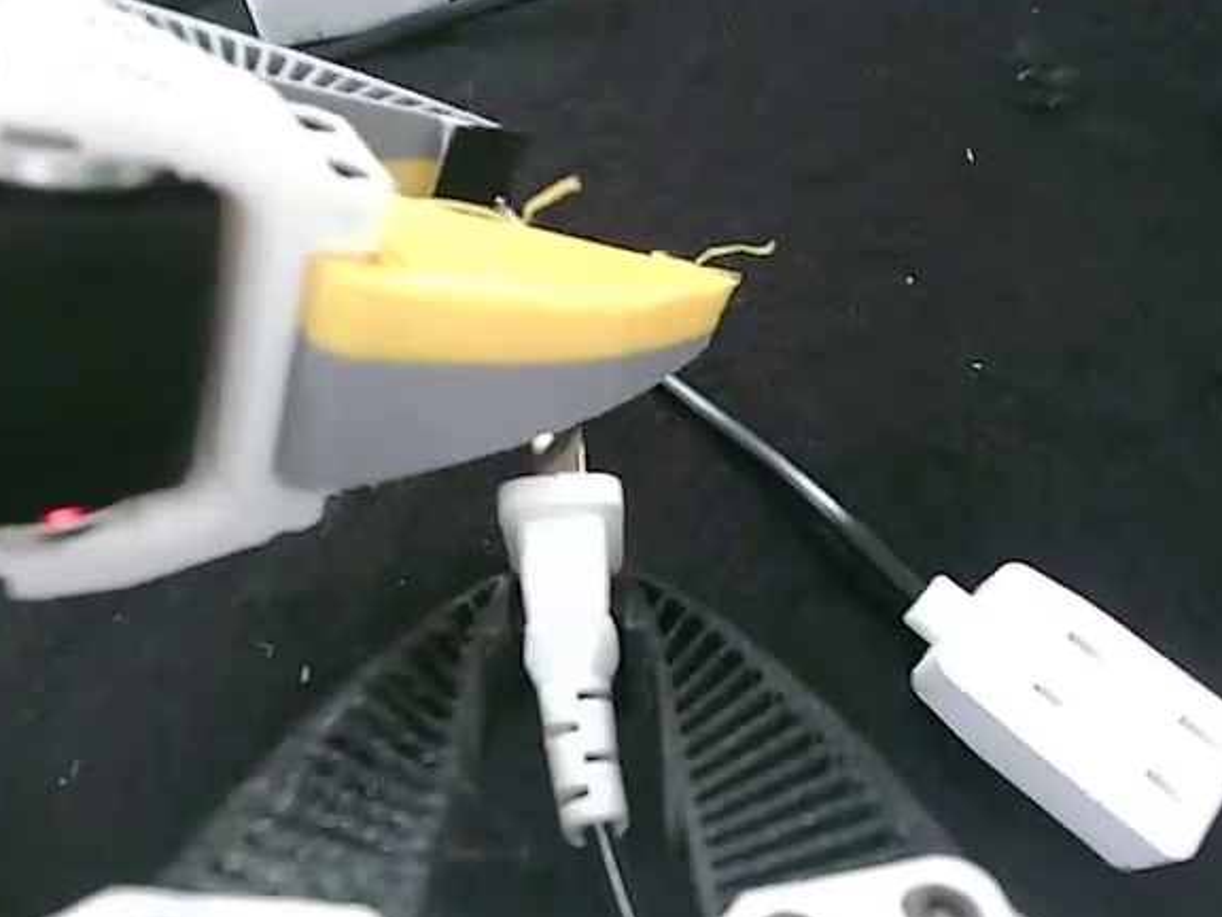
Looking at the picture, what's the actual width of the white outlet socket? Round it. ~0.03 meters
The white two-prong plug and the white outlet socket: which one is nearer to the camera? The white two-prong plug
